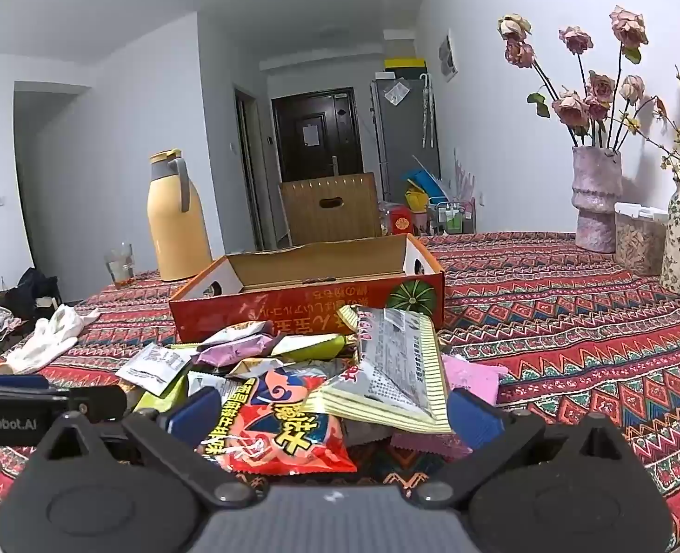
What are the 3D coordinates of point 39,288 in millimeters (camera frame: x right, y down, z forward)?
(-2249, 25, 1863)

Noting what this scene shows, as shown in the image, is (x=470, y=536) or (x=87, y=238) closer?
(x=470, y=536)

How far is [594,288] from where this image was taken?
440 millimetres

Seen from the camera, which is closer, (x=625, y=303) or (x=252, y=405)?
(x=252, y=405)

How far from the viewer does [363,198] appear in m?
1.39

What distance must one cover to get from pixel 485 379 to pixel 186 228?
710mm

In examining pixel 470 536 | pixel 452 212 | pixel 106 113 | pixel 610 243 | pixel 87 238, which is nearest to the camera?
pixel 470 536

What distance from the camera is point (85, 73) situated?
2.41 meters

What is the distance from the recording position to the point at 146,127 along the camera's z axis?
8.584 feet

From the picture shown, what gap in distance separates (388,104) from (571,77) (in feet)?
7.76

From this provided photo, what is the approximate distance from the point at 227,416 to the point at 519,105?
154.3 centimetres

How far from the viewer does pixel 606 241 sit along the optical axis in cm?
60.6

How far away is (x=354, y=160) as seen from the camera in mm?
4787

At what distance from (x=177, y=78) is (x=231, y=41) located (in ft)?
3.74

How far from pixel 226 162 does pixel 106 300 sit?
2.76 metres

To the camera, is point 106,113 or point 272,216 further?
point 272,216

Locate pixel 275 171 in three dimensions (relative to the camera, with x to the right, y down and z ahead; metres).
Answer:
(-0.904, -1.507, 4.713)

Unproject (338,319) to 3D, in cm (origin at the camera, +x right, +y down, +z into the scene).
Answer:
(-0.2, 4.7, 38.5)

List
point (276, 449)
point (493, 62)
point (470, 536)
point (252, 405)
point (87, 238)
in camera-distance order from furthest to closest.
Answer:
point (87, 238) → point (493, 62) → point (252, 405) → point (276, 449) → point (470, 536)

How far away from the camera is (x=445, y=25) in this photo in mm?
1904

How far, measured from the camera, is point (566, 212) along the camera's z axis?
3.245ft

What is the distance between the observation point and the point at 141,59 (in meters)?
2.40

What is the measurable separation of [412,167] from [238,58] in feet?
8.03
